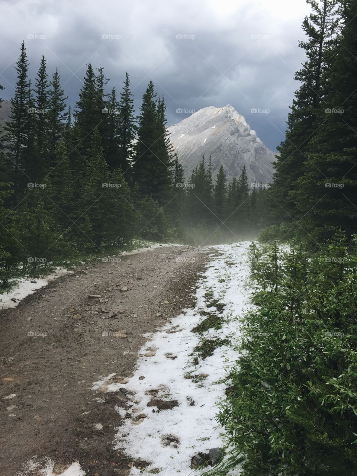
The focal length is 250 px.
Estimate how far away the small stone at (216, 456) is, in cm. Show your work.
Endpoints: (214, 448), (214, 465)
True size ≈ 22.4 cm
Apparent size = 465 − 448 = 17 px
Distance = focal length × true size ÷ apparent size = 250 × 22.4 ÷ 17 = 329.4 cm
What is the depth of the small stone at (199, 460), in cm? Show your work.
Endpoints: (190, 460), (208, 460)
True size ≈ 22.9 cm
Apparent size = 208 − 190 = 18 px
Distance = focal length × true size ÷ apparent size = 250 × 22.9 ÷ 18 = 318.1 cm
